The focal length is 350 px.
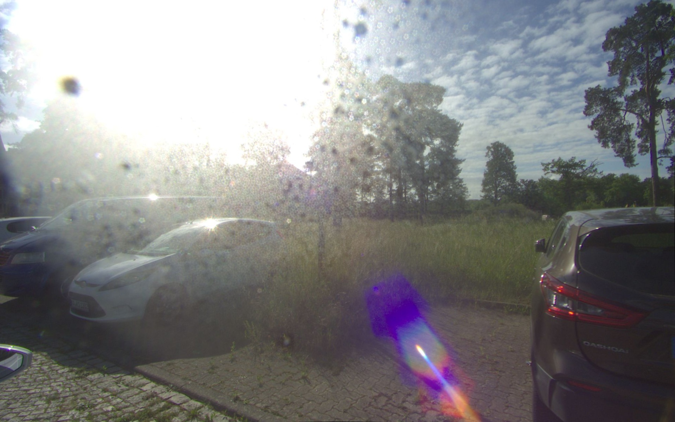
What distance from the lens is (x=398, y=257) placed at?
24.3 feet

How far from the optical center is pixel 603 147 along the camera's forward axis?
37.5 m

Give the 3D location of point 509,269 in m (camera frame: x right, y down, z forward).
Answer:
(3.30, 0.96, 6.65)

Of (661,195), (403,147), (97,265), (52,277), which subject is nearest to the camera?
(97,265)

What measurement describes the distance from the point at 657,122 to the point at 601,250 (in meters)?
46.6

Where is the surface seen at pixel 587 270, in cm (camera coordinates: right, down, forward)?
(155, 31, 215)

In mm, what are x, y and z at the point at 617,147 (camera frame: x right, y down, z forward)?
(29803, -7207, 36845)

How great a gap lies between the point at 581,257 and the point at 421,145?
155 ft

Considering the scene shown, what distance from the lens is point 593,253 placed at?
211 cm

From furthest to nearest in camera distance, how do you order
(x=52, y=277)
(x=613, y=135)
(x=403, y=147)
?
(x=403, y=147) → (x=613, y=135) → (x=52, y=277)

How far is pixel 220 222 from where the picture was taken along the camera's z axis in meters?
6.19

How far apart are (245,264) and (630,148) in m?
45.1

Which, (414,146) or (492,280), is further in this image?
(414,146)

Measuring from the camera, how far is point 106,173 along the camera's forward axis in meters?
38.6

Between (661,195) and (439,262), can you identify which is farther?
(661,195)

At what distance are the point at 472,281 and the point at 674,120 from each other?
42164 millimetres

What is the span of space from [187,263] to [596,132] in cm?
4610

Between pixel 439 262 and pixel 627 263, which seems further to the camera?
pixel 439 262

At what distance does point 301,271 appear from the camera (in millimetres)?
5222

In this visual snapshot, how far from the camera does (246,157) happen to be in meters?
67.2

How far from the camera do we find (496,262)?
7095 millimetres

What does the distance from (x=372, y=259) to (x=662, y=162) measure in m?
43.1

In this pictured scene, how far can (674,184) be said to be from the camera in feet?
104
